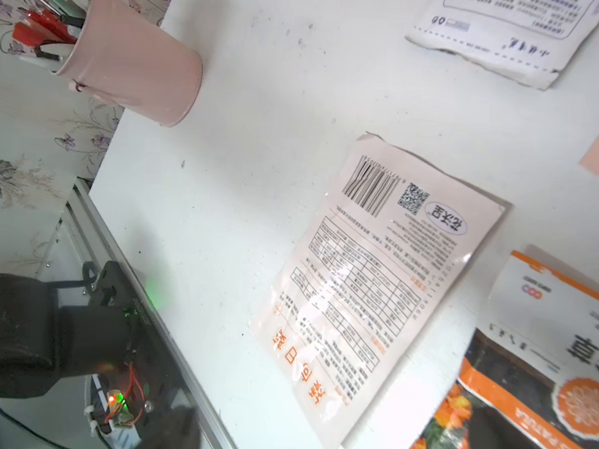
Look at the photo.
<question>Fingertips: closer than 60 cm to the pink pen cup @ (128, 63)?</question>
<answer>Yep</answer>
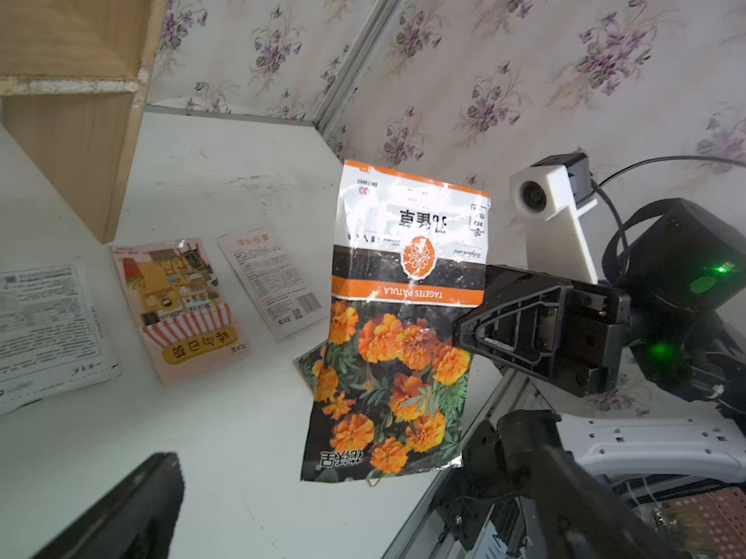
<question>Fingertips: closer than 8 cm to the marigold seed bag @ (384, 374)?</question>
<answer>Nope</answer>
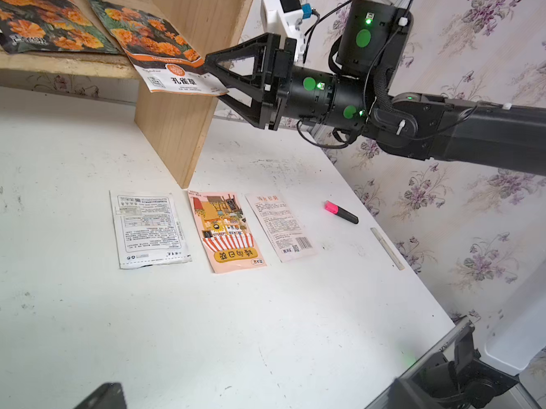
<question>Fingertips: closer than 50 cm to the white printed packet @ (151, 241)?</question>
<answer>Yep</answer>
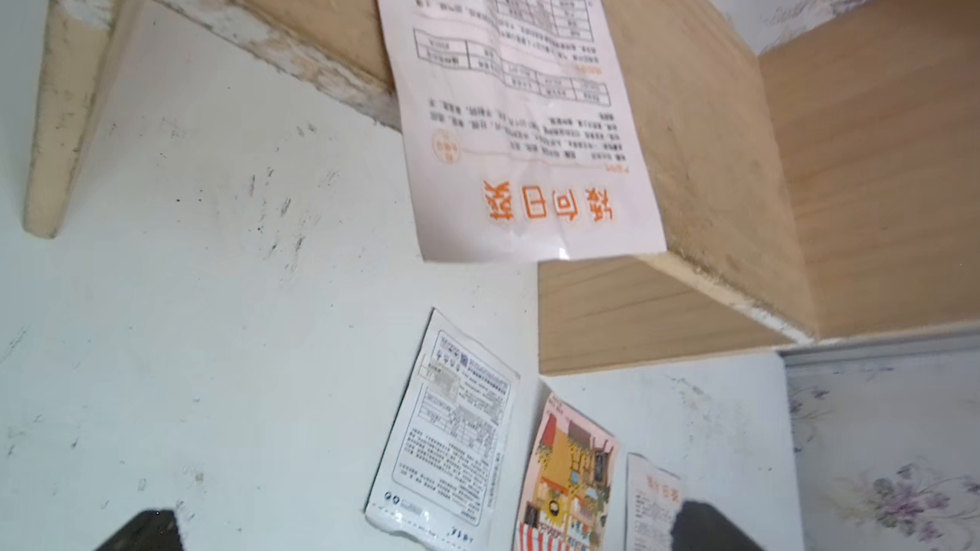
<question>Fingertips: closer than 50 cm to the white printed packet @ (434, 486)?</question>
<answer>Yep</answer>
